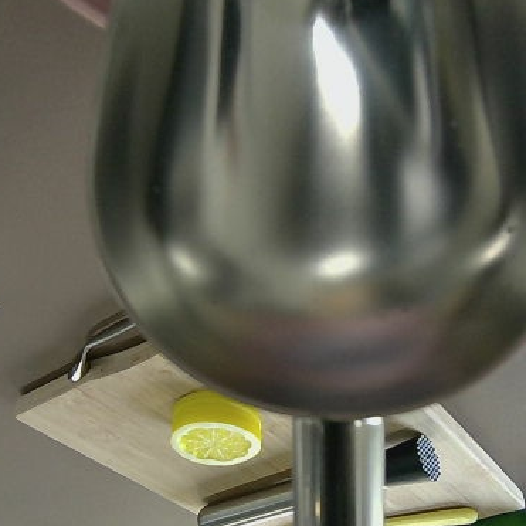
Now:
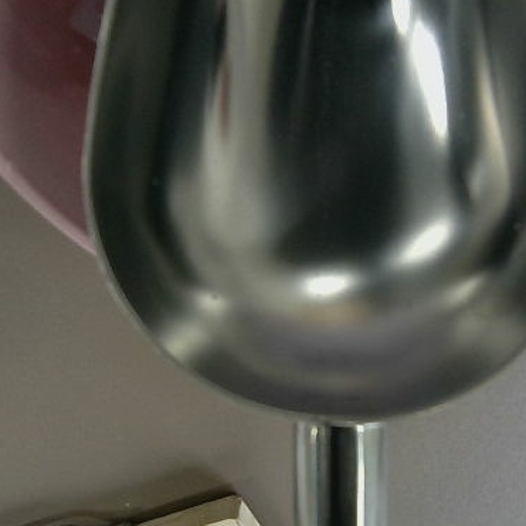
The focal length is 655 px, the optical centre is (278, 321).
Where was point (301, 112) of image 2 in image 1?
moved
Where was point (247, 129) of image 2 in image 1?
moved
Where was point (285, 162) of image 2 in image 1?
moved
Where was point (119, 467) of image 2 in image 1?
hidden
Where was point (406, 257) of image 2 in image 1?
moved
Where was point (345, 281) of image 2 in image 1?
moved
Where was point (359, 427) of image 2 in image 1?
moved
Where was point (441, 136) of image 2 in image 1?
moved
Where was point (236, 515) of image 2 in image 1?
hidden
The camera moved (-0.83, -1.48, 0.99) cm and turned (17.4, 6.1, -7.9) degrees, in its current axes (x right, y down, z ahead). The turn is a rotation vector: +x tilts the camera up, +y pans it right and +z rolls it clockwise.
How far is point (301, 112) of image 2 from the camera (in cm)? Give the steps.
Match in image 1: it moved, so can't triangulate
Depth ≈ 10.7 cm
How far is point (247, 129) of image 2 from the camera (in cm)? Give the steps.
Match in image 1: it moved, so can't triangulate
Depth ≈ 10.7 cm
